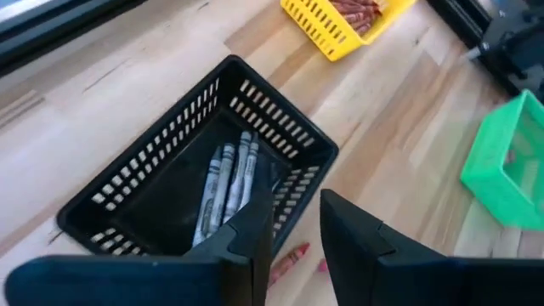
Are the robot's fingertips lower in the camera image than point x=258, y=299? nope
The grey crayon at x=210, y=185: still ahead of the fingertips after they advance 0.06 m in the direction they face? yep
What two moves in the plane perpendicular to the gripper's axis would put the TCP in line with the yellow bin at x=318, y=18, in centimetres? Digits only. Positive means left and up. [-3.4, 9.1]
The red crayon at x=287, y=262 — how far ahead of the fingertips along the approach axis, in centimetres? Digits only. 9.1
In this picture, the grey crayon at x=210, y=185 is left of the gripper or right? left
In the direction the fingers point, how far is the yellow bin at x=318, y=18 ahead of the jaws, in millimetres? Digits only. 211
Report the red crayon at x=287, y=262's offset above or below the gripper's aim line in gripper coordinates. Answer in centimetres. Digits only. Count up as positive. -10.9
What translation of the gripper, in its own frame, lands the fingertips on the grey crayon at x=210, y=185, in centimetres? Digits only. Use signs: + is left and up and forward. [6.1, -4.2, 10.0]
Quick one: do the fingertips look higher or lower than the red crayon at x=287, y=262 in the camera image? higher
